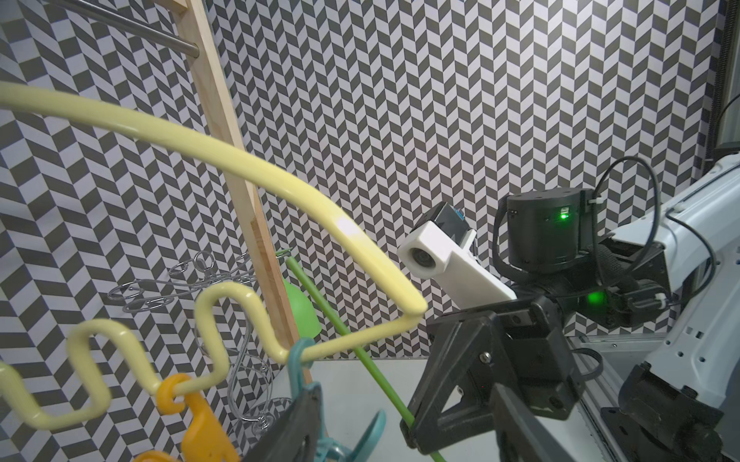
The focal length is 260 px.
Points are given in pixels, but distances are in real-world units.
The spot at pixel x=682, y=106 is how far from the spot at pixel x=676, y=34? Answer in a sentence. I get 116 mm.
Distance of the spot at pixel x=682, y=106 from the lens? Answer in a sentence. The depth is 482 mm.
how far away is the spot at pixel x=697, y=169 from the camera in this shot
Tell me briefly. Around 508 mm.
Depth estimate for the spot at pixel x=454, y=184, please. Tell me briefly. Looks like 586 mm.
